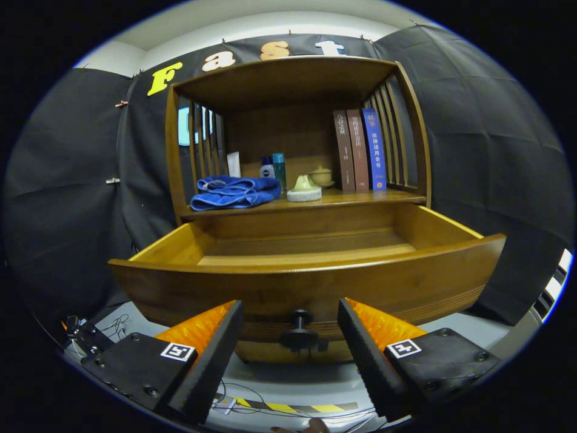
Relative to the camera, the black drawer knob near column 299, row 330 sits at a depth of 5.7 inches.
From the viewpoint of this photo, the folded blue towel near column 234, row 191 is 16.7 inches away.
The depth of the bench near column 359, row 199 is 15.0 inches.
